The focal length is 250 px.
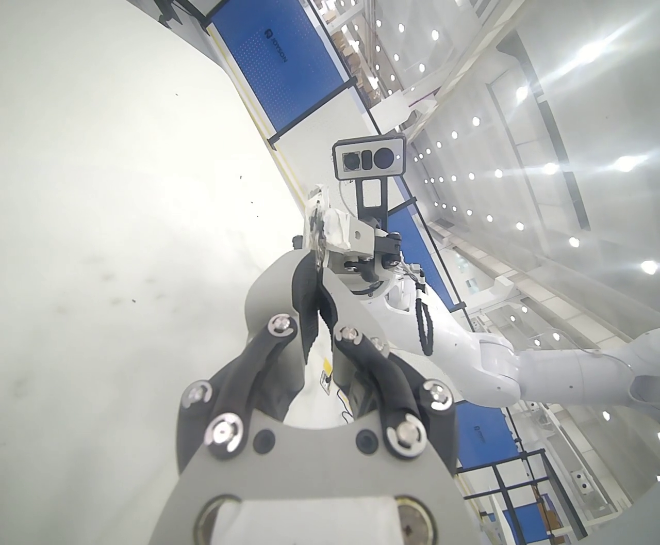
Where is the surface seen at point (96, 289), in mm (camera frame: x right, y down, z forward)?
(-139, 11, 146)

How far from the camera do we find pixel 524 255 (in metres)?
5.241

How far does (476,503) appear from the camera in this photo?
3.319 m

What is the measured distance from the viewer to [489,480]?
3287mm

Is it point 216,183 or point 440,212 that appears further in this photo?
point 440,212

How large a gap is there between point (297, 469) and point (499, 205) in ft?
22.054

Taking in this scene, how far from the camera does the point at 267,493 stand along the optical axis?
0.167 feet

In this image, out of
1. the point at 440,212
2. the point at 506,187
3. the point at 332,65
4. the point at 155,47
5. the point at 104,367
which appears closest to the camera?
the point at 104,367

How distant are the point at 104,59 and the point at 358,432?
378 mm

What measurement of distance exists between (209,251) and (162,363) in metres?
0.123

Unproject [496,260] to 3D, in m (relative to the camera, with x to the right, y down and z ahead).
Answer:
(4.253, -0.283, 5.802)

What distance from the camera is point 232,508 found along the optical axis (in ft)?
0.162

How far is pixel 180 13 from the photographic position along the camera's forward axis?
84.68 inches

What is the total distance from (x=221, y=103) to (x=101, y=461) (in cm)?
53.0

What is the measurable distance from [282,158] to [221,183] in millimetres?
2956

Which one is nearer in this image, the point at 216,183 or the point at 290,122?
the point at 216,183

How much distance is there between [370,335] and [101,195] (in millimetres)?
213

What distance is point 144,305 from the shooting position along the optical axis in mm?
170

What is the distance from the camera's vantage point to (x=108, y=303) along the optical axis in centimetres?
14.9

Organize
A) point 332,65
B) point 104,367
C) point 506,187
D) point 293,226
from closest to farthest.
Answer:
point 104,367
point 293,226
point 332,65
point 506,187

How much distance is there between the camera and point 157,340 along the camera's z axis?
0.168 m

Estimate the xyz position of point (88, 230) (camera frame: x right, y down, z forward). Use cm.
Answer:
(-15.4, -2.7, 15.6)
